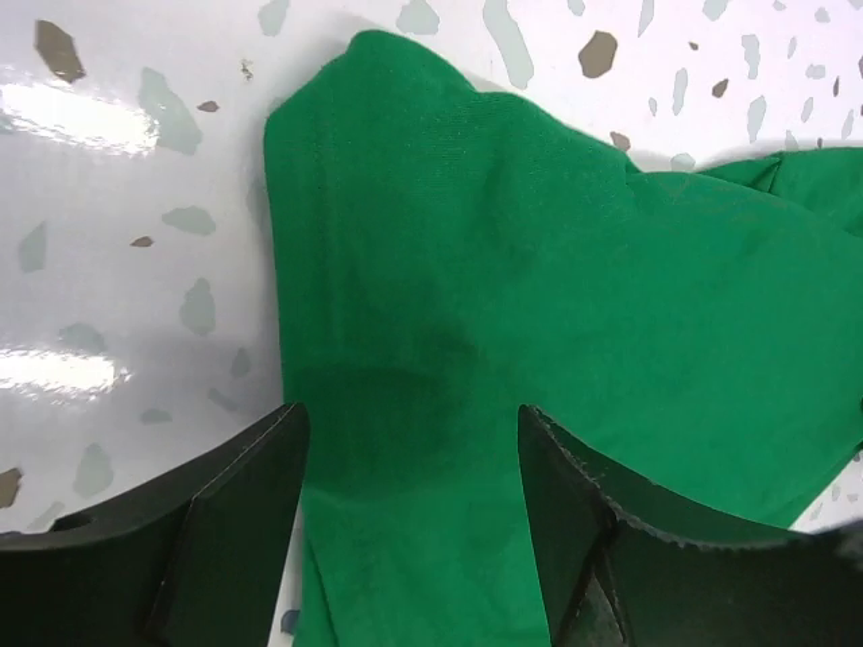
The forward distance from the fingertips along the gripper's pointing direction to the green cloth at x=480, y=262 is 2.0 in.
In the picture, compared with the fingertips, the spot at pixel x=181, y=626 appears lower.
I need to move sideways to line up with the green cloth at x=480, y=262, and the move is 0.9 in right.
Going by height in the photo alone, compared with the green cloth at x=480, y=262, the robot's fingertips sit lower.
